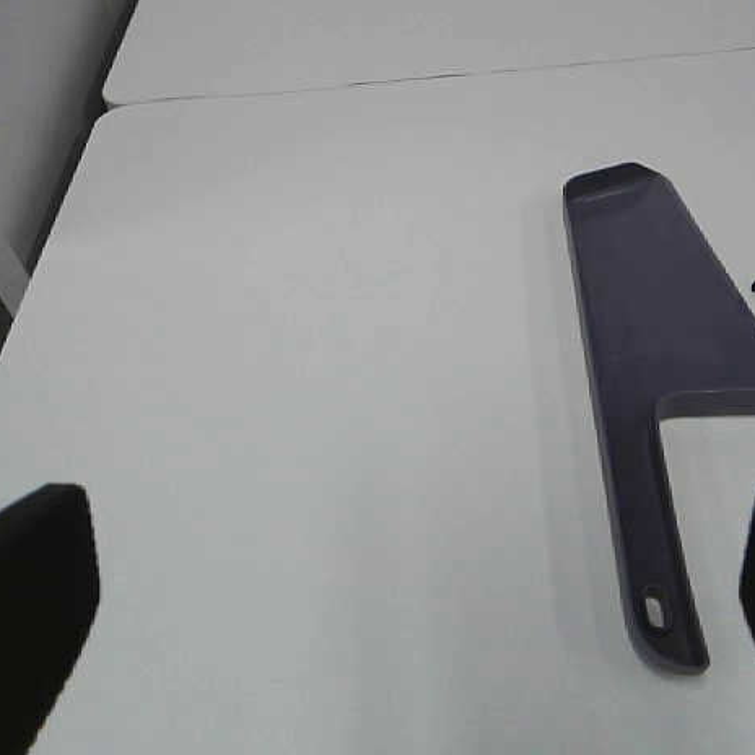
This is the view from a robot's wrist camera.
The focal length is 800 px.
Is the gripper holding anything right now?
No, its black fingers are open with nothing held between them.
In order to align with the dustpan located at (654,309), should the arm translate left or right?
Right
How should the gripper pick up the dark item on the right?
Close the fingers across the narrow handle, then lift it straight up.
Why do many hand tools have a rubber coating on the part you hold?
The rubber gives a better grip and makes the tool more comfortable to use.
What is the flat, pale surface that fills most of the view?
It is a white tabletop with rounded corners.
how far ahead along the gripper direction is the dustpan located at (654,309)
15 inches
